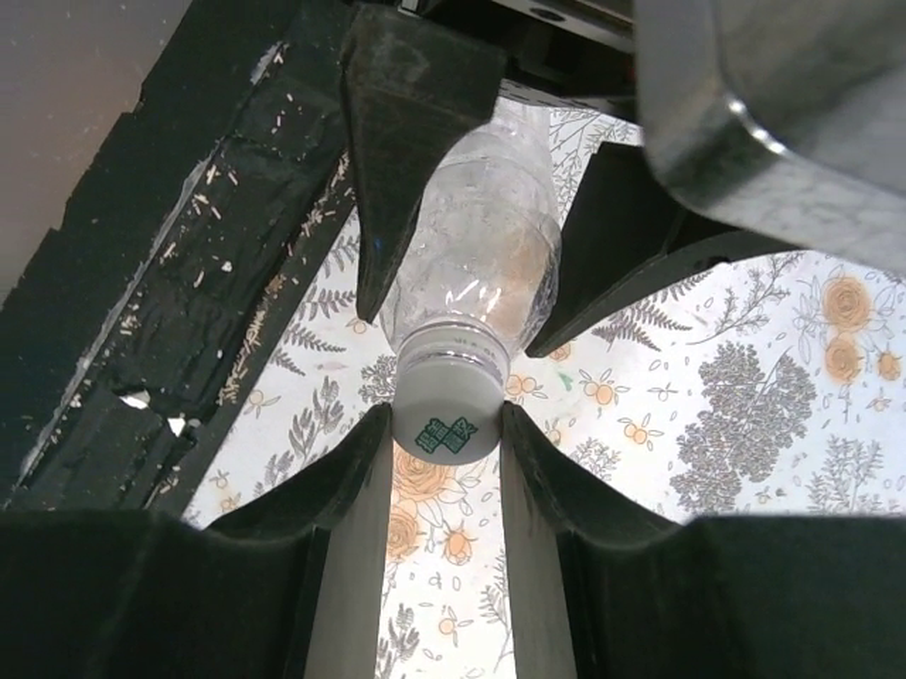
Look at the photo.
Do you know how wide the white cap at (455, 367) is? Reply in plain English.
0.027 metres wide.
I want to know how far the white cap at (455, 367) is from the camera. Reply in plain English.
0.139 metres.
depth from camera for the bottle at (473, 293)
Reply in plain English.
Around 0.159 metres.
